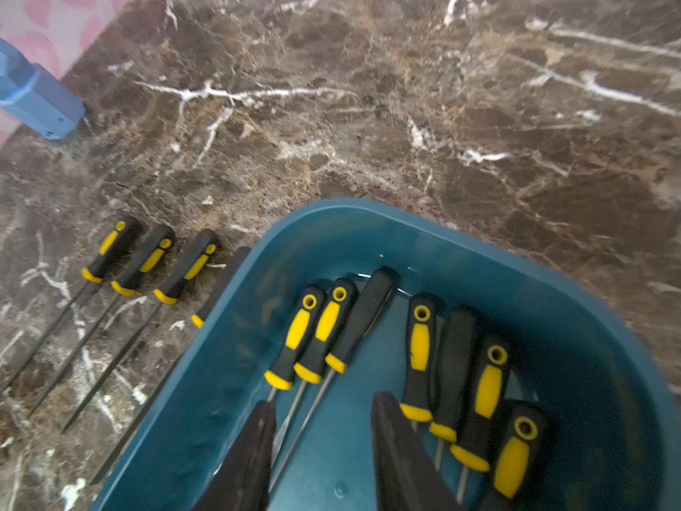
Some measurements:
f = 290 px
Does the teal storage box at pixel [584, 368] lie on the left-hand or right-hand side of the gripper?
right
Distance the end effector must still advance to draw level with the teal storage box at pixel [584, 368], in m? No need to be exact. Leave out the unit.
0.02
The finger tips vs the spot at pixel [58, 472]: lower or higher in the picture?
higher
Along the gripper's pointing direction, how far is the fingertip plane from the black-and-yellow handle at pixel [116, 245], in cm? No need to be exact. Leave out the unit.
16
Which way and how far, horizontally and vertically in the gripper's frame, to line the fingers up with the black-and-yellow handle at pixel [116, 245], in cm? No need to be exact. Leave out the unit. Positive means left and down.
18, 2
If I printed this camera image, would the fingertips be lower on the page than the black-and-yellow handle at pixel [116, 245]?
yes
